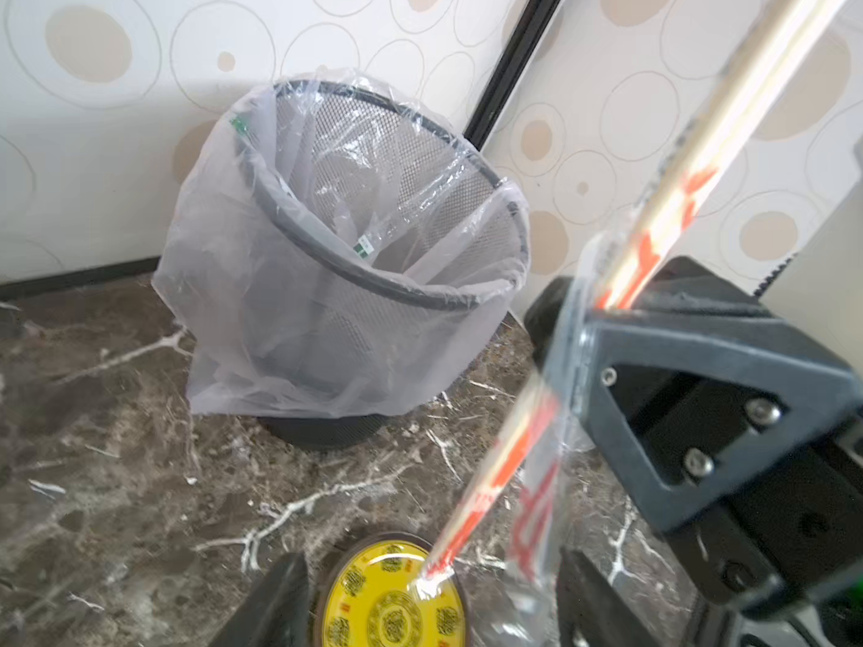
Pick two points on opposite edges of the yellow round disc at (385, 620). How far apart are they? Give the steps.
Real size ~ 14.1 cm
Edge pixels: (319, 620), (466, 620)
Apparent size = 466 - 319 = 147 px
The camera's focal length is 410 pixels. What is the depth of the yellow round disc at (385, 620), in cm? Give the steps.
Distance = focal length * real size / apparent size = 410 * 14.1 / 147 = 39.3 cm
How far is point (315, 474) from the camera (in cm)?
43.3
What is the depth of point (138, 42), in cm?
35.9
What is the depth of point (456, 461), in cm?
51.6
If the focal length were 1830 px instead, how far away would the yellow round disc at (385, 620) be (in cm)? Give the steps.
Distance = focal length * real size / apparent size = 1830 * 14.1 / 147 = 175.5 cm
